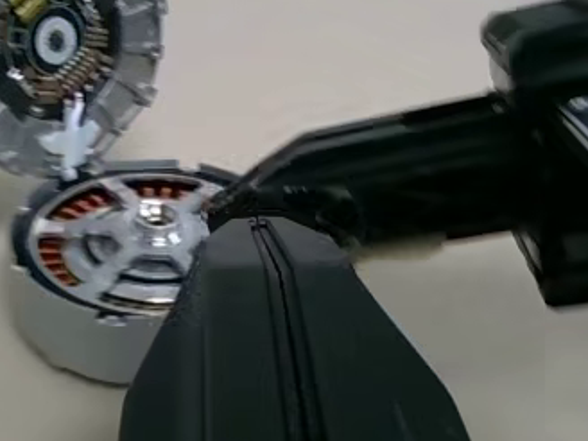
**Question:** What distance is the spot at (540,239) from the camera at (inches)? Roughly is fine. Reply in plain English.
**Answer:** It's about 6 in away.

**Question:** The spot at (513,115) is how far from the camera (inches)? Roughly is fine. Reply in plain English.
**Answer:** Approximately 6 in.

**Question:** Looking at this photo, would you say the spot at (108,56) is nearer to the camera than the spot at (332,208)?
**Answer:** Nope.

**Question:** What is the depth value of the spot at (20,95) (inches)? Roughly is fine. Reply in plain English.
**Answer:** Its depth is about 9 in.

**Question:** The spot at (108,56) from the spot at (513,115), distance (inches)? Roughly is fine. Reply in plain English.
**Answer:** Just about 6 in.

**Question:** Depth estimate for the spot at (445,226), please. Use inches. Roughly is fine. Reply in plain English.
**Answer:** Somewhere near 6 in.

